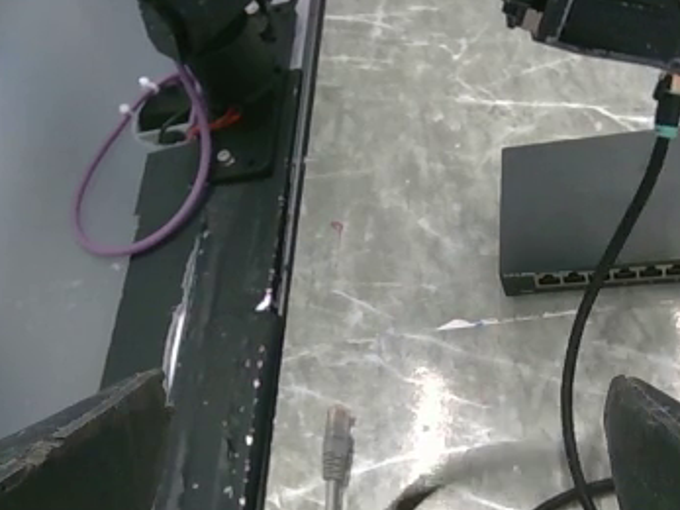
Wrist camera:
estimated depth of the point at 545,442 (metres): 0.406
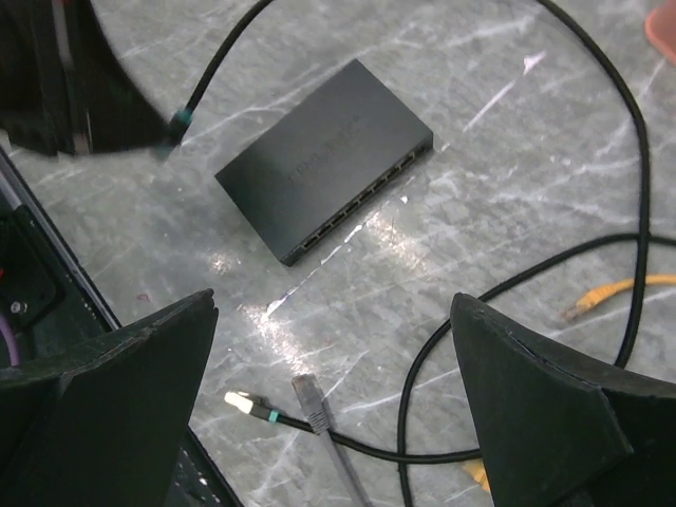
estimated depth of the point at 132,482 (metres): 0.094
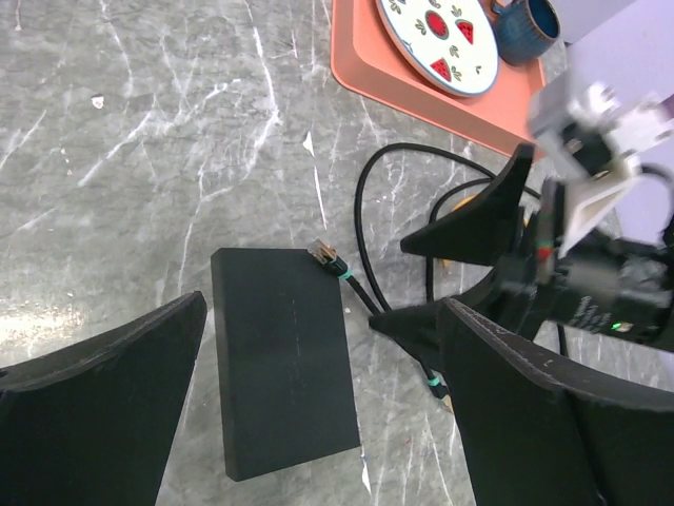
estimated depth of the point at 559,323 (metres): 0.232
